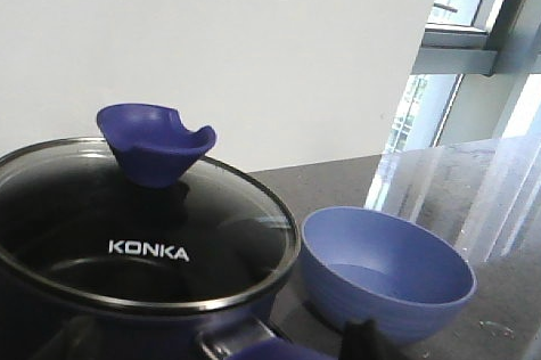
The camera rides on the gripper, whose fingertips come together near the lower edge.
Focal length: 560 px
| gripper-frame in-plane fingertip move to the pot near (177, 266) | left by 0.019 meters; down by 0.042 meters |
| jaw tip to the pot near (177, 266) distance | 0.132 meters |
